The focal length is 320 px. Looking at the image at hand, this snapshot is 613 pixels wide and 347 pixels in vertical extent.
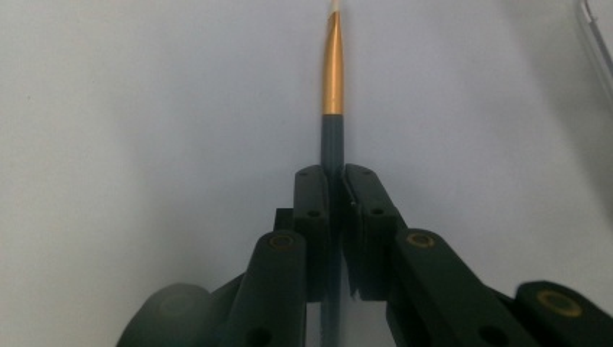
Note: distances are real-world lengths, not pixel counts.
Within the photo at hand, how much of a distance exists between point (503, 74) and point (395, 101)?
0.126 feet

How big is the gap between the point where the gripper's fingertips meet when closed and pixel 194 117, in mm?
55

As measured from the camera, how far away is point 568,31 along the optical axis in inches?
4.21

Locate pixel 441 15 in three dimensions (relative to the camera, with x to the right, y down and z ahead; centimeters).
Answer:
(4.7, -5.5, 10.9)

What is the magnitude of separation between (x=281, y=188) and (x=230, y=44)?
2.16 inches

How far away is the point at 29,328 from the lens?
0.375 ft

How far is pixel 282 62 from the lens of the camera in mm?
111

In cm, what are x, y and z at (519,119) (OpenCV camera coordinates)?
(7.4, -1.8, 10.7)

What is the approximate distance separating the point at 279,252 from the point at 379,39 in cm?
8.5

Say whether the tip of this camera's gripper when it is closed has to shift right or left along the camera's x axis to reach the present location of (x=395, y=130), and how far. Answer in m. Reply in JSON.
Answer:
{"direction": "right", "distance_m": 0.022}

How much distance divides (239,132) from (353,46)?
50 millimetres

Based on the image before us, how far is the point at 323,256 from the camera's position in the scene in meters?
0.07

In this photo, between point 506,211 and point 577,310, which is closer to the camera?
point 577,310

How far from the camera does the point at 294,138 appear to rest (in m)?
0.11

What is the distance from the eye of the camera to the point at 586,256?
10.5 centimetres

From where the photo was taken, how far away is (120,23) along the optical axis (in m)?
0.12

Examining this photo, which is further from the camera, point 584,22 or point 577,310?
point 584,22

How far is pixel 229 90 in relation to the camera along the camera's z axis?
11.2 centimetres

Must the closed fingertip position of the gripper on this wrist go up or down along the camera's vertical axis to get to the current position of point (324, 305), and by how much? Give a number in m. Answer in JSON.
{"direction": "down", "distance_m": 0.033}

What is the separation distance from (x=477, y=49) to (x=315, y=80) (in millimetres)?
57

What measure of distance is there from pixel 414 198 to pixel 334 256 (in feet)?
0.12

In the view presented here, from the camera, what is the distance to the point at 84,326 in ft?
0.37

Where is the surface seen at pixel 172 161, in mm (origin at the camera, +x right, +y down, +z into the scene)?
(-48, -4, 113)

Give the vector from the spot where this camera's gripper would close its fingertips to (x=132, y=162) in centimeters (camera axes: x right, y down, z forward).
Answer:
(-7.2, -1.0, 0.1)
